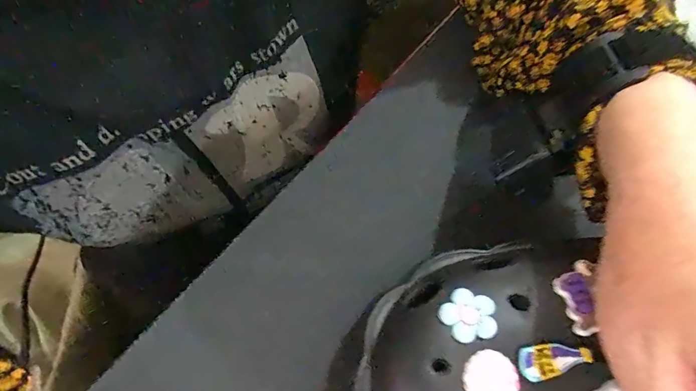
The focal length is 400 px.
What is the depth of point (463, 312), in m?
0.173
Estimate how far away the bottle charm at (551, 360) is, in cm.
16.3
